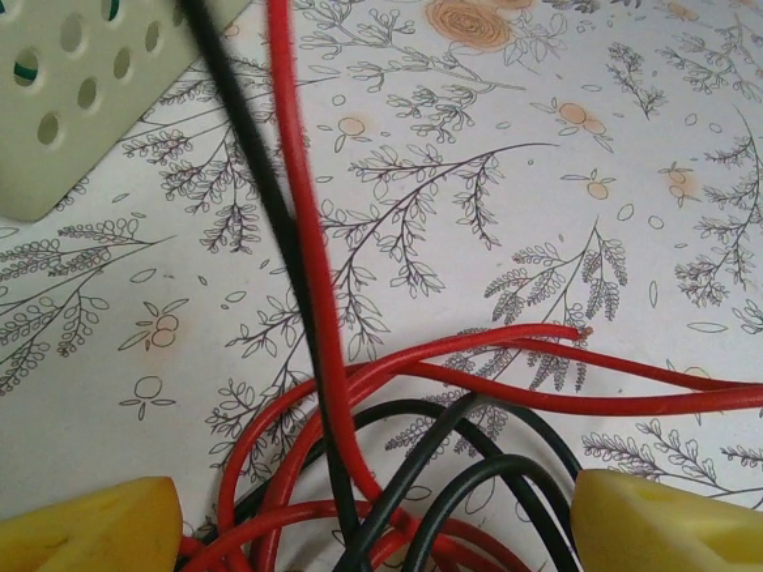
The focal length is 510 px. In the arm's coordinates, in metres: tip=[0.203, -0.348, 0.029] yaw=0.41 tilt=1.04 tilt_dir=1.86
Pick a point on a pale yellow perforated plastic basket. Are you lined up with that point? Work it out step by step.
Pale yellow perforated plastic basket: pixel (48, 79)
Going straight down, the gripper lands at: (374, 500)
Gap right in the image ≈ -0.076 m
Gap up in the image ≈ 0.081 m
Image right, in the arm's axes = (cos(yaw), sin(yaw)) = (cos(0.41), sin(0.41)) = (0.917, 0.399)
Image up, in the arm's axes = (-sin(yaw), cos(yaw)) = (-0.399, 0.917)
Move = gap right * image right + gap up * image up = -0.076 * (0.917, 0.399) + 0.081 * (-0.399, 0.917) = (-0.102, 0.044) m
Goal = tip + move = (0.203, -0.348) + (-0.102, 0.044) = (0.101, -0.304) m
Distance to move = sqrt((-0.102)^2 + 0.044^2) = 0.111 m
Lined up (within 0.02 m)? 0.111 >= 0.02, so no
